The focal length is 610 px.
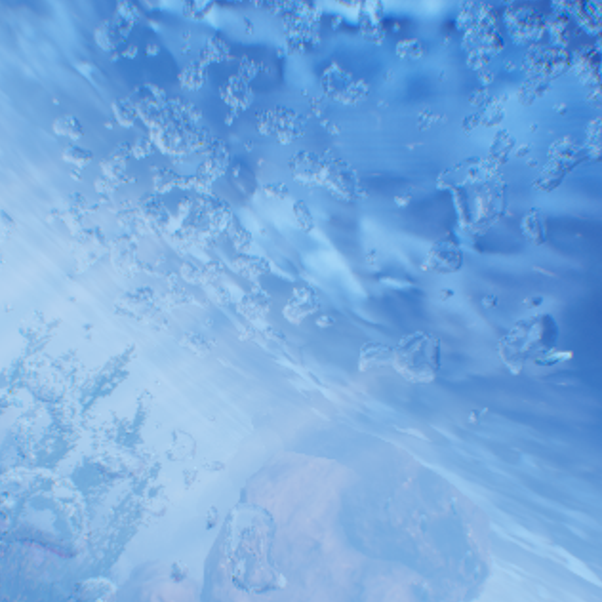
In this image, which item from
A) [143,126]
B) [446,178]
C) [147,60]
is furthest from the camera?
[143,126]

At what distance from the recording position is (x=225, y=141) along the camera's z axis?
14.6m

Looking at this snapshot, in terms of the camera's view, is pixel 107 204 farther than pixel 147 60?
Yes

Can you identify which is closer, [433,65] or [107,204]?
[433,65]

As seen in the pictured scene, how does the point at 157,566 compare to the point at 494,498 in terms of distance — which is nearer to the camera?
the point at 157,566

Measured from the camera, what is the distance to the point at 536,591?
104ft

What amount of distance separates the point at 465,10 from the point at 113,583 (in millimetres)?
22664

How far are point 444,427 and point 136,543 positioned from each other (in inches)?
919

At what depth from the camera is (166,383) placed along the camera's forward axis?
57.7 m

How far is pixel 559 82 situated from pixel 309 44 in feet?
12.9

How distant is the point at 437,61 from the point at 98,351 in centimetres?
7058

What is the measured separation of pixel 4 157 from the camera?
27.2m

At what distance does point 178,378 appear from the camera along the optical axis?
1956 inches

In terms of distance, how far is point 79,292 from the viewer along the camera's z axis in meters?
45.1

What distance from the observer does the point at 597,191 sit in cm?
937

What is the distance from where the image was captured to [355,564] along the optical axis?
2305 centimetres

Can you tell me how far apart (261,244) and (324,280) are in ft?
7.00

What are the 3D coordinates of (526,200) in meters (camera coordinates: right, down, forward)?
(3.44, -1.40, 10.32)

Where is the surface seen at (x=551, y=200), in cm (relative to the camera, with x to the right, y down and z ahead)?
(369, -135, 1001)

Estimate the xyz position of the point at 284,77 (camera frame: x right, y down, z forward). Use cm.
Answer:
(-36, -371, 1159)

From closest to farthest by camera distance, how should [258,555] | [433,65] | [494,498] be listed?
[433,65] < [258,555] < [494,498]

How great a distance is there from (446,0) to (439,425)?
48.1 ft

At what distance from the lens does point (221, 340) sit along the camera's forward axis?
29683mm
